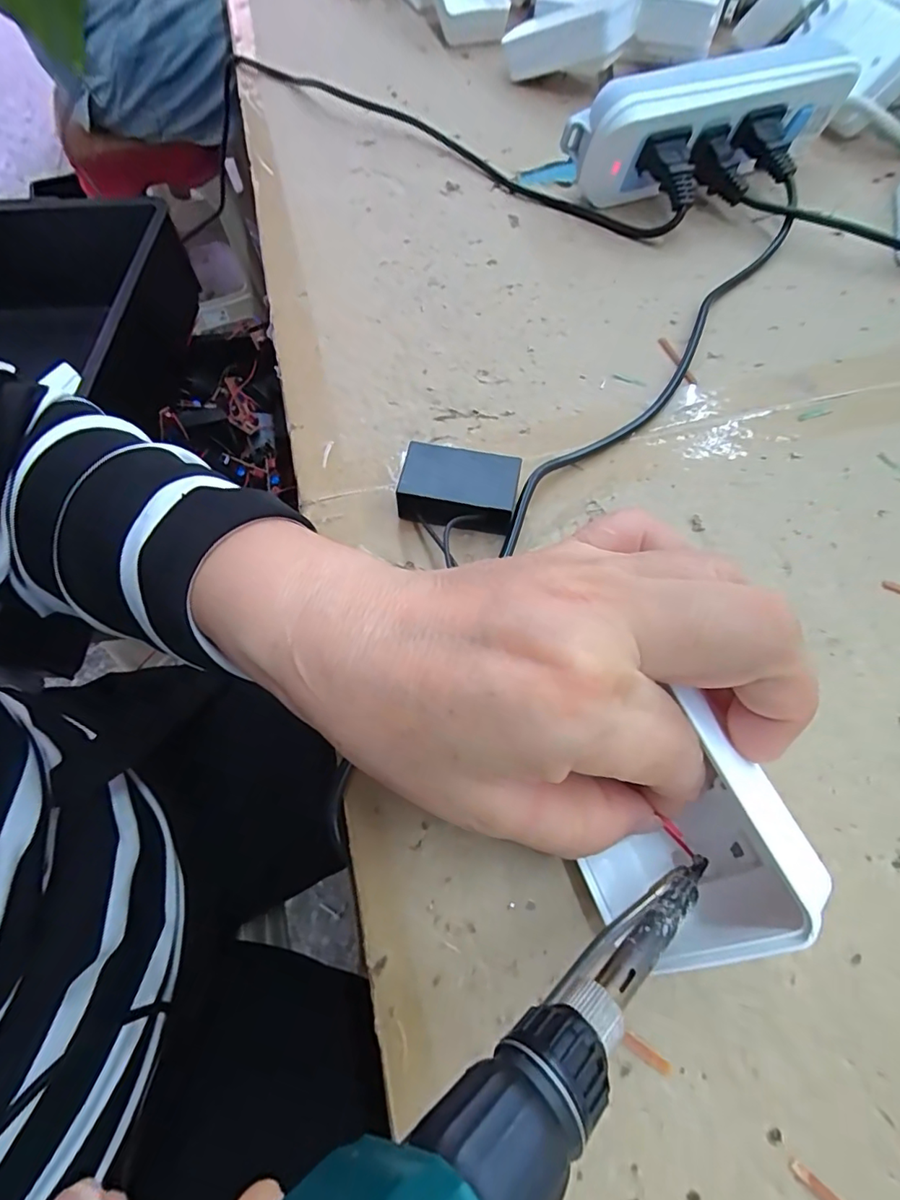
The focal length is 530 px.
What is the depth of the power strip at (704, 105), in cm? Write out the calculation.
Opposite edges: (565, 153), (858, 60)
Physical size ≈ 18.5 cm
Apparent size = sqrt((858 - 565)^2 + (153 - 60)^2) = 307 px
Depth = focal length * physical size / apparent size = 530 * 18.5 / 307 = 31.9 cm
